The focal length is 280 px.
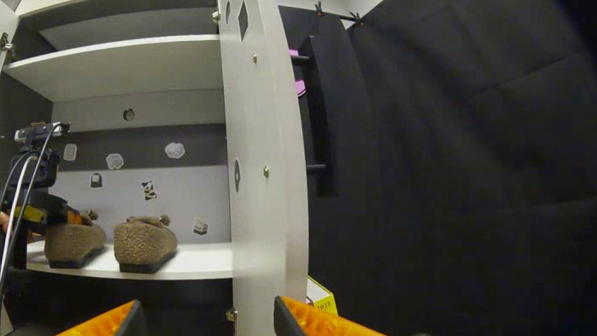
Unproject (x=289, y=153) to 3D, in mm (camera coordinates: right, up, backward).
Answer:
(-5, 9, -159)

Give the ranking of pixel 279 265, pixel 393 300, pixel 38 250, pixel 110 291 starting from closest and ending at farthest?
pixel 279 265 → pixel 38 250 → pixel 110 291 → pixel 393 300

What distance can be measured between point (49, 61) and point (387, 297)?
1406 mm

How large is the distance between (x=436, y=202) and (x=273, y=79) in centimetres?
94.7

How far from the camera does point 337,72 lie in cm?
111.4

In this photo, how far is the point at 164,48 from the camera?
1.504 ft

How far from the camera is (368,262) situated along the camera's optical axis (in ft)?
3.357

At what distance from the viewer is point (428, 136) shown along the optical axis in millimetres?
960

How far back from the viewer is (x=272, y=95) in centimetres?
16.6

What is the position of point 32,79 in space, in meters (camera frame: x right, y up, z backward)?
(-0.600, 0.259, -0.386)

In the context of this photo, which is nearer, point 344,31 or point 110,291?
point 110,291

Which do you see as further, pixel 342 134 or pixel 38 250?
pixel 342 134

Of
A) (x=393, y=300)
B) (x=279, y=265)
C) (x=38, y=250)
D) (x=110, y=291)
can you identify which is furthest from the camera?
(x=393, y=300)

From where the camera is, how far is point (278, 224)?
16.8cm

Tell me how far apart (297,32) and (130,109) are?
83.6cm

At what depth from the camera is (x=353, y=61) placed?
45.45 inches

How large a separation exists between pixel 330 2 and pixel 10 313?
2.491 metres

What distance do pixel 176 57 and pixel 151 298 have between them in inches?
27.49

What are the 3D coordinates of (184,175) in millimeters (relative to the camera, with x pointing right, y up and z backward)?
(-285, -22, -641)

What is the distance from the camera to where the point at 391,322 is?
0.937m

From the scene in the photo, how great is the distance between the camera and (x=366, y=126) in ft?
3.638

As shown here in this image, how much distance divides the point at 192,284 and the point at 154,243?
0.360 m
